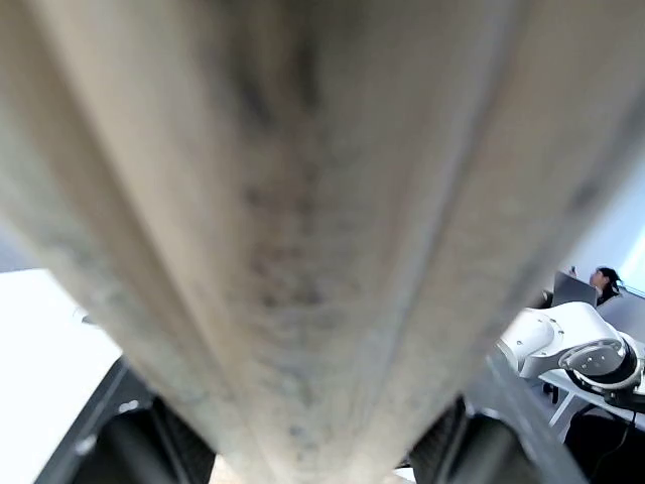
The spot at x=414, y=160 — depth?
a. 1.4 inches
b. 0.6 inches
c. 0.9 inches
a.
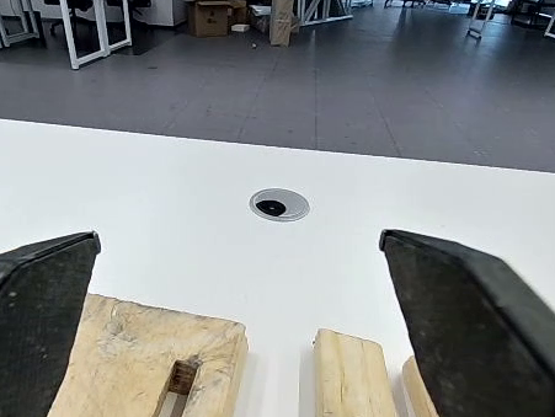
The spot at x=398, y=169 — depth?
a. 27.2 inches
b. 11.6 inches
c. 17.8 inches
c.
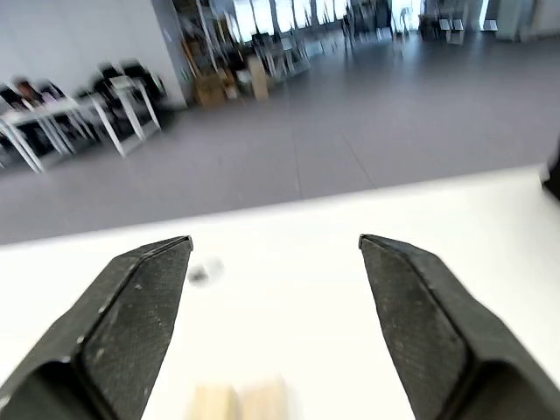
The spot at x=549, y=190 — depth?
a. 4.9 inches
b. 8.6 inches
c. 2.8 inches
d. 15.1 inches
d.
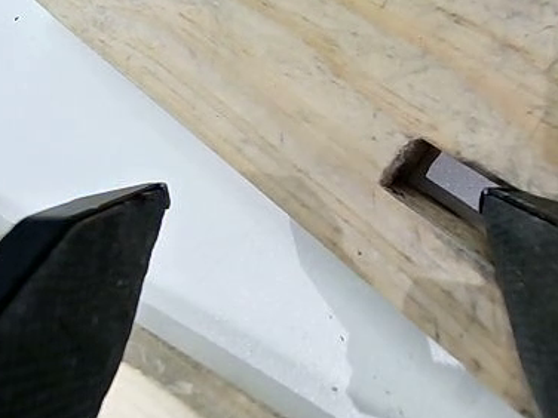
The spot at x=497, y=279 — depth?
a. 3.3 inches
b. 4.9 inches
a.
